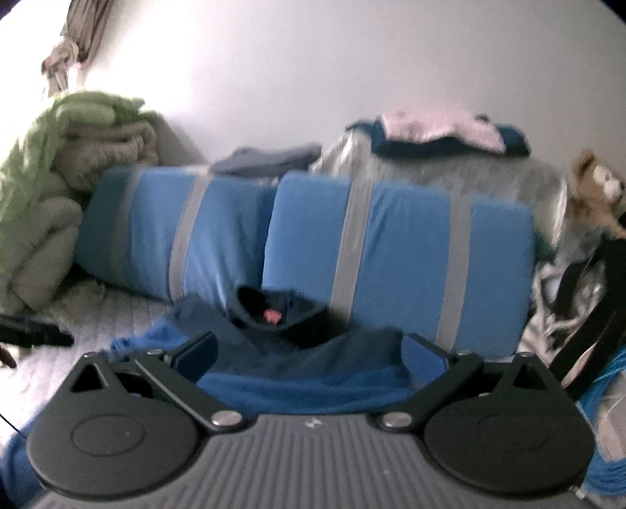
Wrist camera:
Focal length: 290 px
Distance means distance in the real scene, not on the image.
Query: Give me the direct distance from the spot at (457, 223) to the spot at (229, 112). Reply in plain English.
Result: Looks like 81.6 centimeters.
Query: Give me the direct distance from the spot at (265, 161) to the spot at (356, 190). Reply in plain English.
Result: Looks like 27.8 centimeters.
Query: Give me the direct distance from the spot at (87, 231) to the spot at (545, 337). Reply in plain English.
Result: Looks like 113.0 centimeters.
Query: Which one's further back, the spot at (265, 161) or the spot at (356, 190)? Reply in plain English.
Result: The spot at (265, 161) is the more distant one.
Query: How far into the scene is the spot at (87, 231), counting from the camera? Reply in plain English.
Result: The depth is 63.9 centimeters.
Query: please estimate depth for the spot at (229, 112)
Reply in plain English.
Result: I'd estimate 89.4 centimeters.
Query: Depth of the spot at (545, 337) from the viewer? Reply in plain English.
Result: That's 41.5 centimeters.
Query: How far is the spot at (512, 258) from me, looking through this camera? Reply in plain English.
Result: 48.3 centimeters or so.
